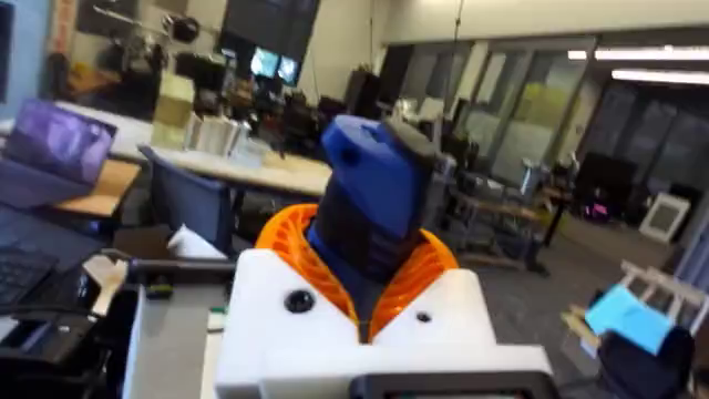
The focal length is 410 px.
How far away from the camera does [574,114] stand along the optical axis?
577.5cm

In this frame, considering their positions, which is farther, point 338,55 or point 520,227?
point 338,55

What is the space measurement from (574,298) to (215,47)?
221.08 inches

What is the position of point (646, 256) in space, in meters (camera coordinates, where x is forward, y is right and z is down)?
(6.043, 4.285, 0.943)

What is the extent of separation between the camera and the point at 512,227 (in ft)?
16.472

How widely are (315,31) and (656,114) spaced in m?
5.352

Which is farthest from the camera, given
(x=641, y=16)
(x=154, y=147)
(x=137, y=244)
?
(x=641, y=16)

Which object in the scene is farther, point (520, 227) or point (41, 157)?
point (520, 227)

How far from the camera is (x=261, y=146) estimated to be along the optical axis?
103.60 inches

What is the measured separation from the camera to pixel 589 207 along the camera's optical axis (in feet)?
21.505

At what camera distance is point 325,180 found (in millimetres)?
2728

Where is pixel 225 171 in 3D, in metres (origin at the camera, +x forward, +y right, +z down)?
(2.227, -0.736, -0.123)

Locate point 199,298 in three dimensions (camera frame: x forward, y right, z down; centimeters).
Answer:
(33.1, -13.0, 8.6)

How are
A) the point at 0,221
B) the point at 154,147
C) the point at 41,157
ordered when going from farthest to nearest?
the point at 154,147
the point at 41,157
the point at 0,221

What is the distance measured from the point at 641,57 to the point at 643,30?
2.238ft

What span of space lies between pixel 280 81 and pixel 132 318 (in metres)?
6.155

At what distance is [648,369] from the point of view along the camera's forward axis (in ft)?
5.777

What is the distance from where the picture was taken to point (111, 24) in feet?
16.195

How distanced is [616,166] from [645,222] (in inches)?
36.81

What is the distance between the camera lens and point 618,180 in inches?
248.98

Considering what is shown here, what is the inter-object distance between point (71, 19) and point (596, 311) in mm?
3751

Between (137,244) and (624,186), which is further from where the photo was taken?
(624,186)

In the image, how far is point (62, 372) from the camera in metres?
0.348
